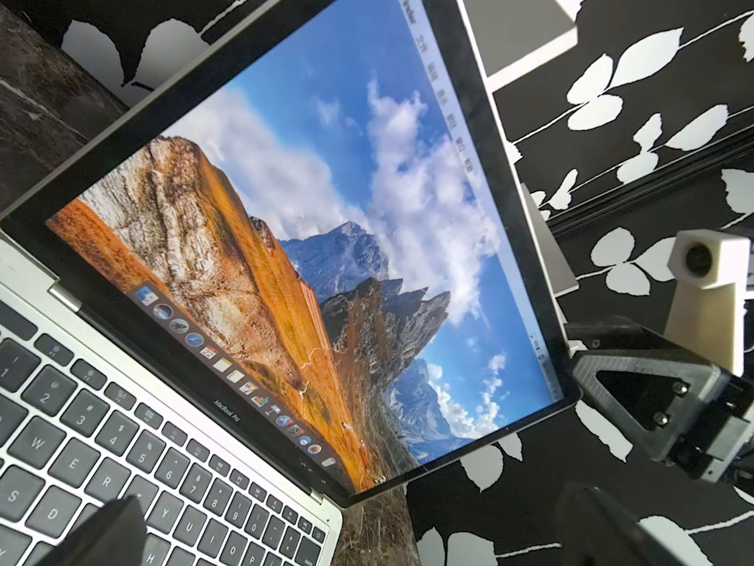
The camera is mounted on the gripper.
To reach the laptop @ [250, 319], the hand has to go left.
The approach depth from the fingertips to the laptop @ [250, 319] is about 12.6 cm.
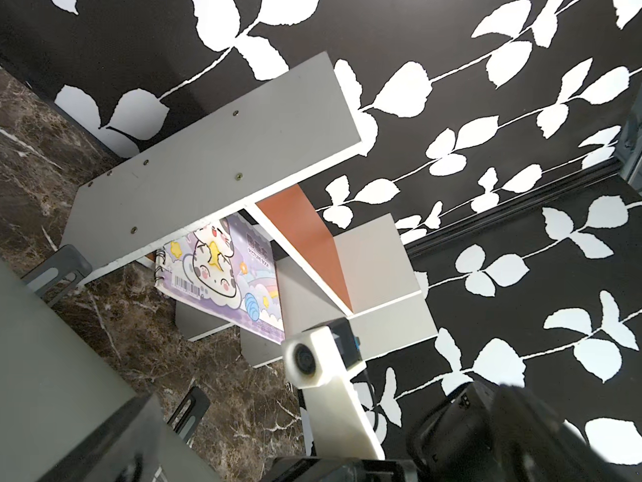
To reach the barcode @ [184, 284], the hand has to go left.
The approach depth from the fingertips to the cartoon cat notebook @ [217, 266] is about 30.7 cm.
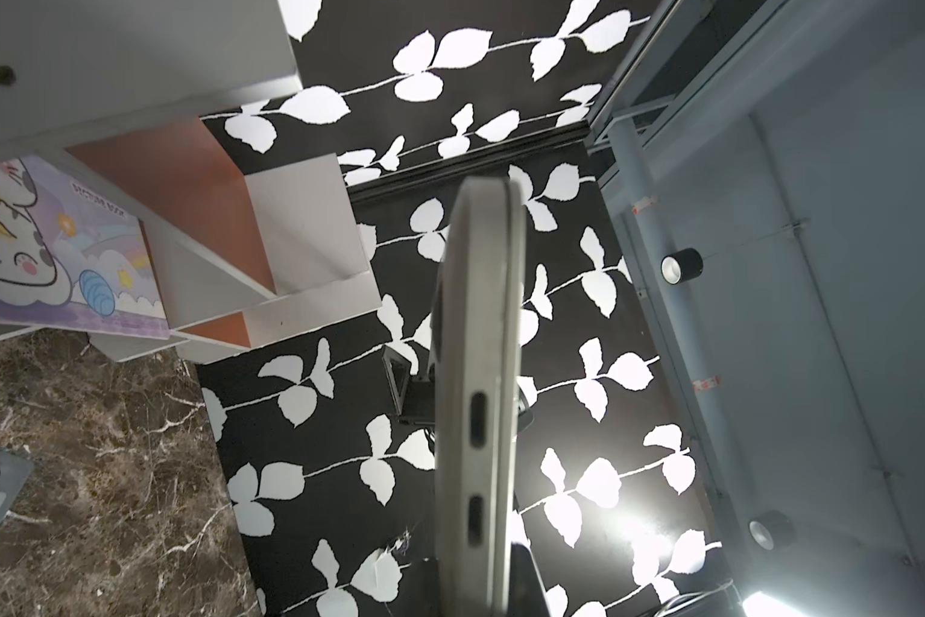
To reach the cartoon cat notebook @ [7, 245], the hand has to go left.
The approach depth from the fingertips to the cartoon cat notebook @ [7, 245] is about 22.0 cm.
